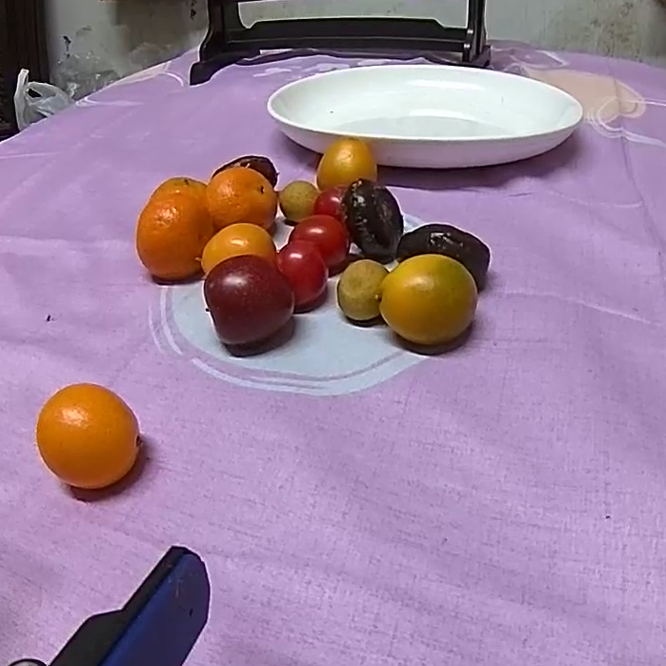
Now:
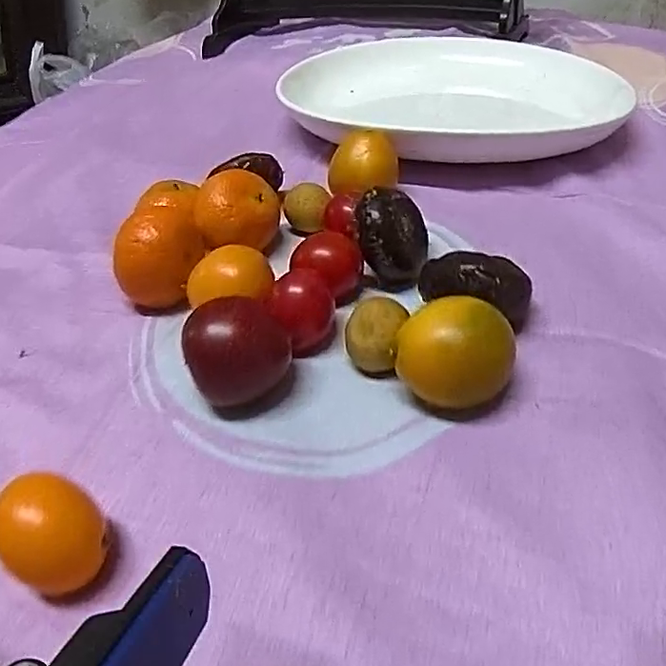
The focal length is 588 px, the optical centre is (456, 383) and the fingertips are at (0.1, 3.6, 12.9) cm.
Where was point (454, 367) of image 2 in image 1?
[426, 307]
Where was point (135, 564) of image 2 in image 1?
[161, 466]
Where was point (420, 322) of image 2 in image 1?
[399, 274]
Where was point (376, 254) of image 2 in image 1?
[361, 232]
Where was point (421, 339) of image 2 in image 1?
[400, 286]
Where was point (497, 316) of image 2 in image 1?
[461, 269]
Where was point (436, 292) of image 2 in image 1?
[411, 254]
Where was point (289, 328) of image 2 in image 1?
[292, 284]
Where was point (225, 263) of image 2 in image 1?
[235, 236]
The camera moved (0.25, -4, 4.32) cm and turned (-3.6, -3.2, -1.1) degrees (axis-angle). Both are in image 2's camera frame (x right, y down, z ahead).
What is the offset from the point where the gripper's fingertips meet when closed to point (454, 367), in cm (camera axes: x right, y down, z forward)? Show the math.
Match in image 1: (426, 307)
Lens distortion: small
Without the rotation = (426, 307) rotated by (3.6, 3.2, 1.1) degrees = (461, 269)
Disparity in y = 269 - 367 = -98 px
Pixels from centre = 269 - 383 = -114 px
Depth = (focal length * move down - pixels from centre * move ahead) / disparity = (588 * (-4) - (-114) * 4.32) / (-98) = (-2352 - (-492.48)) / (-98) = -1859.52 / (-98) = 19.0 cm
Right of the camera = (x - centre x) * depth / focal length = (454 - 456) * 19.0 / 588 = -0.1 cm
Down from the camera = (y - centre y) * depth / focal length = (367 - 383) * 19.0 / 588 = -0.5 cm
From the fingertips = (right, down, depth) - fingertips = (-0.1, -0.5, 19.0) - (0.1, 3.6, 12.9) = (-0.2, -4.1, 6.1) cm
Between the fingers? no
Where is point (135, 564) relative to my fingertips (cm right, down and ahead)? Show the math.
Match in image 1: (161, 466)
Lens distortion: too large to triangulate
Depth ≈ 15.4 cm
Right of the camera ≈ -9.8 cm
Down from the camera ≈ 5.5 cm
From the fingertips = (right, down, depth) - fingertips = (-9.8, 5.5, 15.4) - (0.1, 3.6, 12.9) = (-9.9, 1.9, 2.5) cm
Between the fingers? no
